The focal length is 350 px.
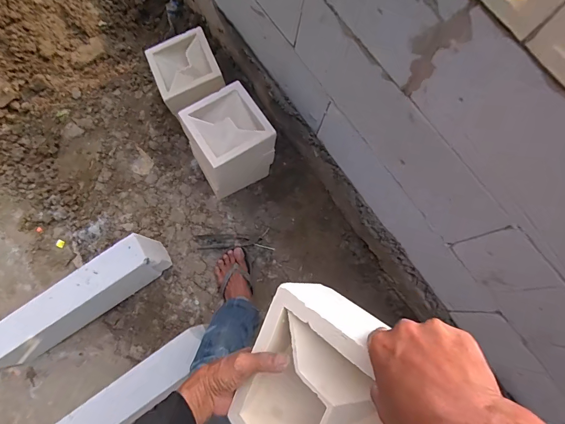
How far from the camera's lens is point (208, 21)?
47.01 inches

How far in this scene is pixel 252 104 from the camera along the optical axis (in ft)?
3.051

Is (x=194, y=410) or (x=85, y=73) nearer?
(x=194, y=410)

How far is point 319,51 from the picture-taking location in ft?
2.556

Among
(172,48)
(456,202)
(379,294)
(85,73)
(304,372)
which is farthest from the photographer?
(85,73)

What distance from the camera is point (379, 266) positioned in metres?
1.100

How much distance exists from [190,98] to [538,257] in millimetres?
892

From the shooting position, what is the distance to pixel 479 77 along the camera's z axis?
1.692ft

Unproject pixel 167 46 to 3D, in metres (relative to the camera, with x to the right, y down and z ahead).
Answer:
(-0.346, -0.494, 1.006)

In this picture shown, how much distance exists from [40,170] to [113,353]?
2.340 ft

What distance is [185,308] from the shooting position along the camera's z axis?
109.5 centimetres

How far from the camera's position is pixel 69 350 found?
3.536 feet

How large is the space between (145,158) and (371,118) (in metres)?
0.795

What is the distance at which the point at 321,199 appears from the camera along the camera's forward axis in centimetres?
116.0

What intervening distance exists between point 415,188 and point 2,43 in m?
1.406

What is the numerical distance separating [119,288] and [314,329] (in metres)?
0.833

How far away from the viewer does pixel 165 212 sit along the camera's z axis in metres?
1.137

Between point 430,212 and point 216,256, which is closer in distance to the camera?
point 430,212

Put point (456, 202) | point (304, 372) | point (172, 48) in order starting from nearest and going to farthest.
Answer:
point (304, 372) < point (456, 202) < point (172, 48)

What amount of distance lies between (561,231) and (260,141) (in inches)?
24.87

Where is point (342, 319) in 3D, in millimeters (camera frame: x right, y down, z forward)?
(65, 121, 400)

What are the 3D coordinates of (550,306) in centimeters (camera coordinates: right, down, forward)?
(43.9, 15.7, 62.7)

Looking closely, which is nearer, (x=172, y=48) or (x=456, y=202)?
(x=456, y=202)
